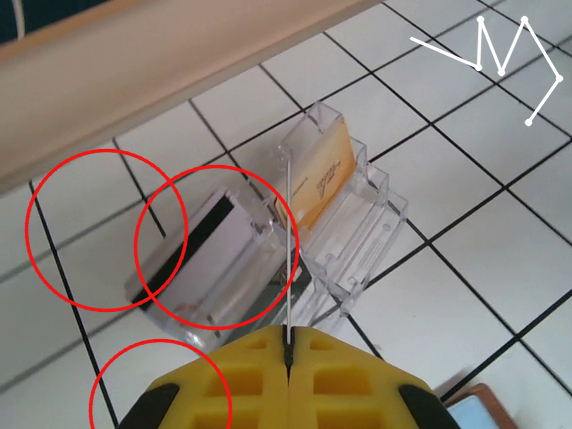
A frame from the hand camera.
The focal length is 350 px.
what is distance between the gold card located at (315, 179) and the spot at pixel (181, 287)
I get 12.0 centimetres.

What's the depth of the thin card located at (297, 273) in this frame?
26.1 centimetres from the camera.

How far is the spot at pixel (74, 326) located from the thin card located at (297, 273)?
It comes to 20.8 centimetres.

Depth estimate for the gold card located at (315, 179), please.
26.1 centimetres, roughly.

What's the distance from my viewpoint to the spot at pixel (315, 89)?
About 41.7 centimetres from the camera.

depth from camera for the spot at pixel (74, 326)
Depth: 30.9 centimetres.

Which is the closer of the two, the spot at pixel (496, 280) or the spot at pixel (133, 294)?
The spot at pixel (133, 294) is in front.

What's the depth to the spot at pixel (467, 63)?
Maybe 42.2 centimetres.

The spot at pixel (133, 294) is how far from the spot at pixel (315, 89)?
Roughly 31.6 centimetres.

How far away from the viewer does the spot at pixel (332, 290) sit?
Its depth is about 30.5 centimetres.

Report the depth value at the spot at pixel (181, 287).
The spot at pixel (181, 287) sits about 22.0 centimetres away.

